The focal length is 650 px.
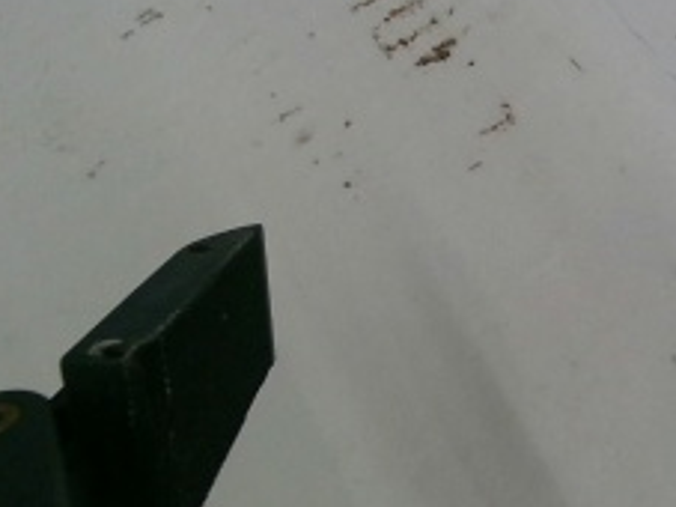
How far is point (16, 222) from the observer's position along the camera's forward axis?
222mm

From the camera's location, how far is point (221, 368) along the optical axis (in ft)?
0.285

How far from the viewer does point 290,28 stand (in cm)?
22.8

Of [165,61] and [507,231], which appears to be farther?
[165,61]

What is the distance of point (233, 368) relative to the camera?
91mm

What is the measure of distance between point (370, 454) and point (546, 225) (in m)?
0.086

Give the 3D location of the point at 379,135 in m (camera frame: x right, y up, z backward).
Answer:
(0.014, 0.038, -0.211)

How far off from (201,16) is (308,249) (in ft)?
0.312

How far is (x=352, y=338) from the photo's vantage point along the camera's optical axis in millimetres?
194

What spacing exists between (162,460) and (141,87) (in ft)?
0.593

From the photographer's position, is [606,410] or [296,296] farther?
[296,296]

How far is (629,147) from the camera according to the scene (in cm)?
19.6

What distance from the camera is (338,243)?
203mm

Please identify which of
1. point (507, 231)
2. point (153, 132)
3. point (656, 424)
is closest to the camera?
point (656, 424)

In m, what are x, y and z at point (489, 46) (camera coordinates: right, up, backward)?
(0.052, 0.071, -0.214)

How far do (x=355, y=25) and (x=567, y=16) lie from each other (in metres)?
0.074

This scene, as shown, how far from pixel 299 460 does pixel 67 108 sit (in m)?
0.139

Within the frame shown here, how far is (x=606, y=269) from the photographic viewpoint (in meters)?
0.187

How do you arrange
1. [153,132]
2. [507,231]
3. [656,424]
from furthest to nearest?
[153,132]
[507,231]
[656,424]

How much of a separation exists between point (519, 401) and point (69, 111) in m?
0.173

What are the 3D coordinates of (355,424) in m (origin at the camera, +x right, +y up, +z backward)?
(0.006, -0.048, -0.188)

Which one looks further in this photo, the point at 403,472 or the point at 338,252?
the point at 338,252

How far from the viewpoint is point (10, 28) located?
24.4 cm
